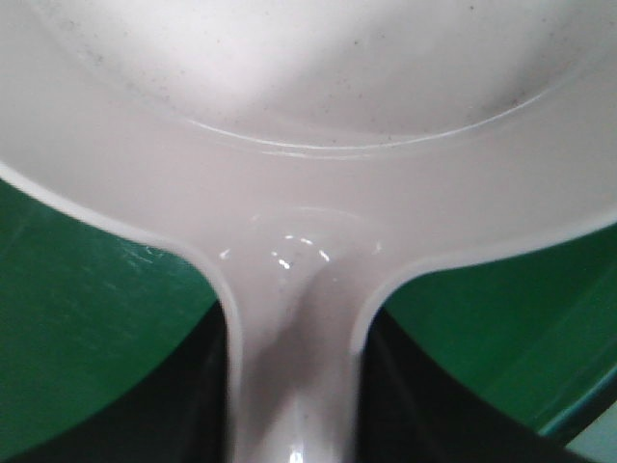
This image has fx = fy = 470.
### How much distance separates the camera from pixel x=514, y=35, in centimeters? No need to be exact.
The camera is 14 cm from pixel x=514, y=35.

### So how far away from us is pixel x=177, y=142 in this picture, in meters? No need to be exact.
The camera is 0.14 m from pixel x=177, y=142.

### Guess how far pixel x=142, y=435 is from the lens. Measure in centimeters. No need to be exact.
Somewhere near 7 cm.

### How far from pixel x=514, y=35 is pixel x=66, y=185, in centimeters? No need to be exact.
Approximately 13 cm.

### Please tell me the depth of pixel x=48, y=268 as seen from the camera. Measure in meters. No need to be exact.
Pixel x=48, y=268 sits about 0.20 m away.

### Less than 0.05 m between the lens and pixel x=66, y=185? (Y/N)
N

